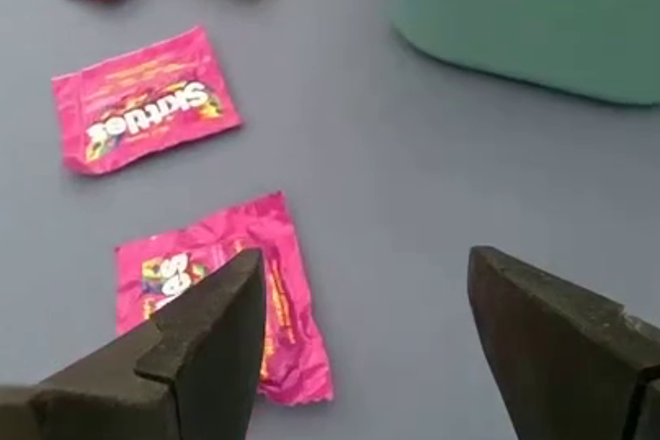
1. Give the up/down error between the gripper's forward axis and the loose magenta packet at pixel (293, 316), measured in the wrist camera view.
2.0 inches down
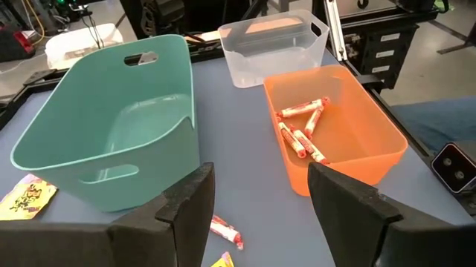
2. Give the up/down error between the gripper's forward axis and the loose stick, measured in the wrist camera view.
5.3 inches down
